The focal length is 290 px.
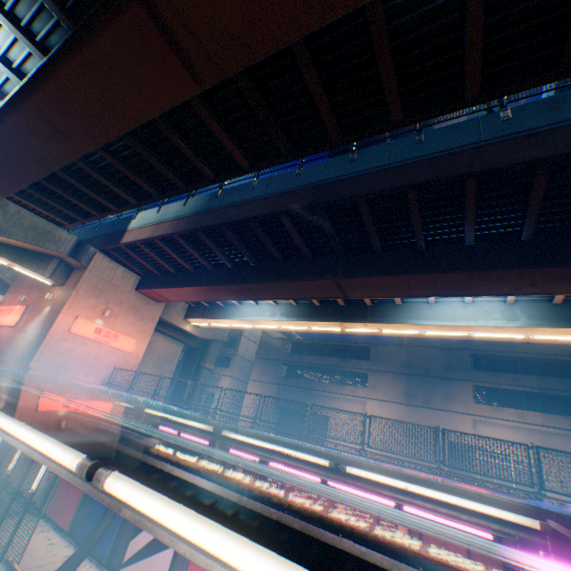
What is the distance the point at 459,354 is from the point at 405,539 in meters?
24.3

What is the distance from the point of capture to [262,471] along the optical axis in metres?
10.4

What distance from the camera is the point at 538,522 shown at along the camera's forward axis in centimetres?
298

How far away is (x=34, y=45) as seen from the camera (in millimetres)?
7980

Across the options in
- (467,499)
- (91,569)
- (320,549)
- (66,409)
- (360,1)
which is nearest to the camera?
(320,549)

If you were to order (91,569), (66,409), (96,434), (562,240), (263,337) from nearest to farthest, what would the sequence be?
(96,434)
(66,409)
(562,240)
(91,569)
(263,337)

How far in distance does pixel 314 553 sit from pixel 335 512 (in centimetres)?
1074

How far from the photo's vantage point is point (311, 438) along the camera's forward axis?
11273 mm

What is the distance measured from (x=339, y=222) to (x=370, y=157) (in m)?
2.81

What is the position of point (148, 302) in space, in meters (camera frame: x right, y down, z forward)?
(-10.82, 1.37, 22.56)

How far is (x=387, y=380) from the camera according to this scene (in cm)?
3031

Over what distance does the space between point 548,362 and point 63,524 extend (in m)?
37.0

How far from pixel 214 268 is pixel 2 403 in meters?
15.9

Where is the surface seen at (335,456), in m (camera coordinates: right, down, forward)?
(0.77, 2.64, 4.41)

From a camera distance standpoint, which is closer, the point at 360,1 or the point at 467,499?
the point at 467,499

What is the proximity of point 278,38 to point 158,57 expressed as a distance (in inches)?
111

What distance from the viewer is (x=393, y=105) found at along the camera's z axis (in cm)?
756

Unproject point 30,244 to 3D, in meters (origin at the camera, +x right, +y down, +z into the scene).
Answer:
(-14.90, -2.43, 16.70)

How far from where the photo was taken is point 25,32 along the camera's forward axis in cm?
788

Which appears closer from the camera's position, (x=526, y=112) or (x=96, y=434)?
(x=96, y=434)

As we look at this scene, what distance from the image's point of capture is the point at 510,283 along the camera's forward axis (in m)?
10.9

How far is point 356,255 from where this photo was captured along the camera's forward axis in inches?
535

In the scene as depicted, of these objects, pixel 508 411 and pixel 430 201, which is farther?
pixel 508 411
